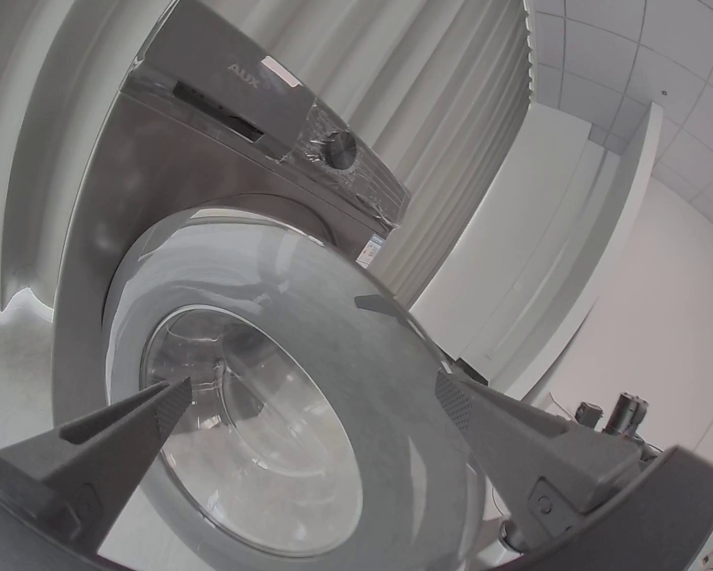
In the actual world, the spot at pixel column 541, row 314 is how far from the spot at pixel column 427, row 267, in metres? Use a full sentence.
The segment joining the spot at pixel column 541, row 314 and the spot at pixel column 427, row 267 has a length of 1.317 m.
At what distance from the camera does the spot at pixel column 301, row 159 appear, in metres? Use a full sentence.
The spot at pixel column 301, row 159 has a depth from the camera of 0.335 m.
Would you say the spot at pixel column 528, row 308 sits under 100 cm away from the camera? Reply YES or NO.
NO.
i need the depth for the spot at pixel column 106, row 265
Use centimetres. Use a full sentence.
Relative to the camera, the spot at pixel column 106, row 265 sits at a depth of 23.4 cm.
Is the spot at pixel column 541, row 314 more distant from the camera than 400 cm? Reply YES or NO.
NO.
